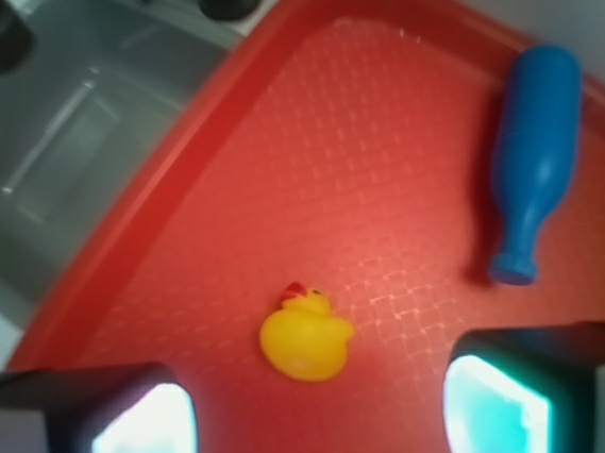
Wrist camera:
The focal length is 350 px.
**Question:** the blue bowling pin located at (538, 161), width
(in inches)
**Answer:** About 1.2 inches

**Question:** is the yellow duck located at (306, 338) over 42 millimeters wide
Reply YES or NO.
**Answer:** NO

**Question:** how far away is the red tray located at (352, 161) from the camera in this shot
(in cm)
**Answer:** About 15.9 centimeters

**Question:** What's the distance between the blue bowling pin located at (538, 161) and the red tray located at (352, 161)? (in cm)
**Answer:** About 7.5 centimeters

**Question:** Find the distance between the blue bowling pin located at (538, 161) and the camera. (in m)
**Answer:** About 0.131 meters

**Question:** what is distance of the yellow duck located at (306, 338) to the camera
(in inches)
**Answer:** About 4.6 inches

